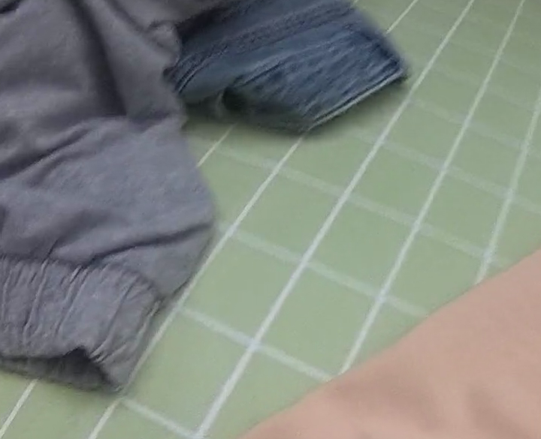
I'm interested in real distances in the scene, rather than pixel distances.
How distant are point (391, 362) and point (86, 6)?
0.714ft

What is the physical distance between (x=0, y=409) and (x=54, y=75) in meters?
0.157

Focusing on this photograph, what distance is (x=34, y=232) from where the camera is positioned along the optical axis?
8.56 inches

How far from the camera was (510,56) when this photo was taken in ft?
1.221

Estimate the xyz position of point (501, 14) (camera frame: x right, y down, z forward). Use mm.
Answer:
(184, -179, 414)

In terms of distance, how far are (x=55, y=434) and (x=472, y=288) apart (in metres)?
0.194

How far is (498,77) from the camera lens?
1.154ft

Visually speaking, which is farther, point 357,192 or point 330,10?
point 330,10

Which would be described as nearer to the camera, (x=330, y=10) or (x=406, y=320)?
(x=406, y=320)

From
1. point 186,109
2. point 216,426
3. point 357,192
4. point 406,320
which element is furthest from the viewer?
point 186,109

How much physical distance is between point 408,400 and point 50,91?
21.7 cm

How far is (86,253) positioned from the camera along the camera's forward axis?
22.0 cm

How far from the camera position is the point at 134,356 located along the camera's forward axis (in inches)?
8.31

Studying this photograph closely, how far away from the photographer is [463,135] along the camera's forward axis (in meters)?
0.311

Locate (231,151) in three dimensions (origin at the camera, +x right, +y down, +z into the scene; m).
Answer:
(-0.021, -0.037, 0.299)

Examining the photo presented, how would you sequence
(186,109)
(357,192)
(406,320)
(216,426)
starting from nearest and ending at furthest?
(216,426)
(406,320)
(357,192)
(186,109)

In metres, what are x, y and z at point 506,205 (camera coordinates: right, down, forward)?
(0.124, -0.011, 0.276)

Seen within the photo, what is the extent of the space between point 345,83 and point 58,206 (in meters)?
0.167

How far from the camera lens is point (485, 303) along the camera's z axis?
23.7 cm

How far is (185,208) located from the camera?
0.250 metres

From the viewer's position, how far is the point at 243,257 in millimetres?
254

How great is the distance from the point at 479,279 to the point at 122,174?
0.171 m

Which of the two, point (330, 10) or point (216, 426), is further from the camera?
point (330, 10)
